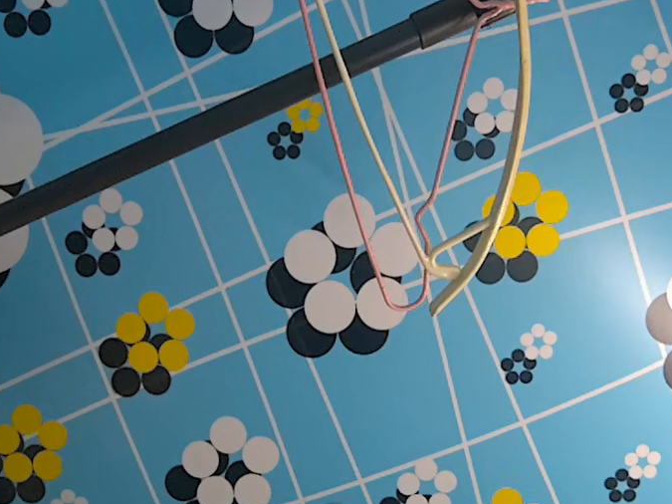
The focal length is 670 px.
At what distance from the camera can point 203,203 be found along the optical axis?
609 mm

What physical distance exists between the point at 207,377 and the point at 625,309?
1.261ft

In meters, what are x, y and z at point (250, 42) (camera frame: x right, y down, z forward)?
(-0.077, -0.178, 0.578)

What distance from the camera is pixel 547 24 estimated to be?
1.879ft

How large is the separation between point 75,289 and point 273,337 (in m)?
0.193

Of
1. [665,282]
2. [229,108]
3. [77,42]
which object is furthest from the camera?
[665,282]

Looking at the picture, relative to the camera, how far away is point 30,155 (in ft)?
1.965

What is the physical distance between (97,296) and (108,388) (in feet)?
0.282

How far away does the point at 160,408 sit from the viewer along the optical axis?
2.138ft

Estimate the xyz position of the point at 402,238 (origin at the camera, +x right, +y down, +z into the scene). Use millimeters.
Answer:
(59, -16, 617)

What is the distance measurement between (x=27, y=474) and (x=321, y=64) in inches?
18.95

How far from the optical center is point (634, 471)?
26.13 inches

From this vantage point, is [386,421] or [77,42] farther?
[386,421]

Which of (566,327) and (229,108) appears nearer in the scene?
(229,108)

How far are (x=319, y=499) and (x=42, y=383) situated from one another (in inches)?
11.26

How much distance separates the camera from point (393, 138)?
1.957 feet

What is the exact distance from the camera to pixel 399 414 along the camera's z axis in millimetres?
653

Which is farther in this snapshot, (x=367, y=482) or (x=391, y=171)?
(x=367, y=482)

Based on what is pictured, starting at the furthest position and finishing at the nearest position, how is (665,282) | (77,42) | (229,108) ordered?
(665,282) → (77,42) → (229,108)

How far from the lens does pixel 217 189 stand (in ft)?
1.989

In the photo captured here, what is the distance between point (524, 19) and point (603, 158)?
21.0cm

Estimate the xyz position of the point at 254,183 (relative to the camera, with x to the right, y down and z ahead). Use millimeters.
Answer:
(-76, -62, 605)

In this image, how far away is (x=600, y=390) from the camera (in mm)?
646
